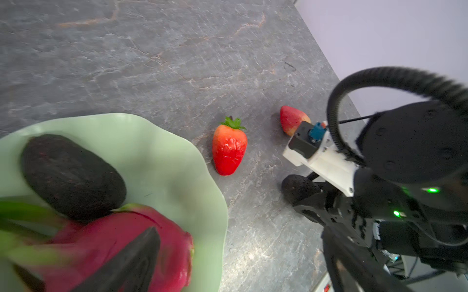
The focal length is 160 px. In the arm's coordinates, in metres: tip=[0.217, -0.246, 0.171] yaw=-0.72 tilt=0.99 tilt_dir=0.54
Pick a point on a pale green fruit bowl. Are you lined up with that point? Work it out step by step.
Pale green fruit bowl: at (164, 151)
Going straight down, the gripper lands at: (192, 234)
Error right in the image ≈ -0.044 m
Error up in the image ≈ 0.085 m
Image right, in the arm's axes = (cos(yaw), sin(yaw)) = (cos(-0.72), sin(-0.72)) = (0.752, -0.659)
Image up, in the arm's axes = (-sin(yaw), cos(yaw)) = (0.659, 0.752)
Move = error right × image right + error up × image up = -0.044 × (0.752, -0.659) + 0.085 × (0.659, 0.752) = (0.023, 0.093) m
Target = tip + move = (0.217, -0.246) + (0.023, 0.093) = (0.240, -0.153) m
Distance to move = √(0.023² + 0.093²) = 0.096 m
Lined up (within 0.02 m)? 0.096 ≥ 0.02, so no
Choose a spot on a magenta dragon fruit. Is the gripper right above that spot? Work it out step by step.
Magenta dragon fruit: at (174, 242)
Going straight down, the gripper lands at: (192, 234)
Error right in the image ≈ -0.022 m
Error up in the image ≈ -0.005 m
Image right, in the arm's axes = (cos(yaw), sin(yaw)) = (cos(-0.72), sin(-0.72)) = (0.752, -0.659)
Image up, in the arm's axes = (-sin(yaw), cos(yaw)) = (0.659, 0.752)
Move = error right × image right + error up × image up = -0.022 × (0.752, -0.659) + (-0.005) × (0.659, 0.752) = (-0.020, 0.011) m
Target = tip + move = (0.217, -0.246) + (-0.020, 0.011) = (0.197, -0.235) m
Distance to move = √((-0.020)² + 0.011²) = 0.023 m
Lined up (within 0.02 m)? 0.023 ≥ 0.02, so no
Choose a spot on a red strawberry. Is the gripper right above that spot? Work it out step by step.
Red strawberry: at (229, 149)
Going straight down, the gripper lands at: (192, 234)
Error right in the image ≈ 0.043 m
Error up in the image ≈ 0.106 m
Image right, in the arm's axes = (cos(yaw), sin(yaw)) = (cos(-0.72), sin(-0.72)) = (0.752, -0.659)
Image up, in the arm's axes = (-sin(yaw), cos(yaw)) = (0.659, 0.752)
Move = error right × image right + error up × image up = 0.043 × (0.752, -0.659) + 0.106 × (0.659, 0.752) = (0.102, 0.051) m
Target = tip + move = (0.217, -0.246) + (0.102, 0.051) = (0.319, -0.195) m
Distance to move = √(0.102² + 0.051²) = 0.114 m
Lined up (within 0.02 m)? 0.114 ≥ 0.02, so no
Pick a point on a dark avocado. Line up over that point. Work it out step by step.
Dark avocado: at (71, 174)
Going straight down, the gripper lands at: (192, 234)
Error right in the image ≈ -0.115 m
Error up in the image ≈ 0.046 m
Image right, in the arm's axes = (cos(yaw), sin(yaw)) = (cos(-0.72), sin(-0.72)) = (0.752, -0.659)
Image up, in the arm's axes = (-sin(yaw), cos(yaw)) = (0.659, 0.752)
Move = error right × image right + error up × image up = -0.115 × (0.752, -0.659) + 0.046 × (0.659, 0.752) = (-0.056, 0.110) m
Target = tip + move = (0.217, -0.246) + (-0.056, 0.110) = (0.161, -0.136) m
Distance to move = √((-0.056)² + 0.110²) = 0.123 m
Lined up already (within 0.02 m)? 0.123 ≥ 0.02, so no
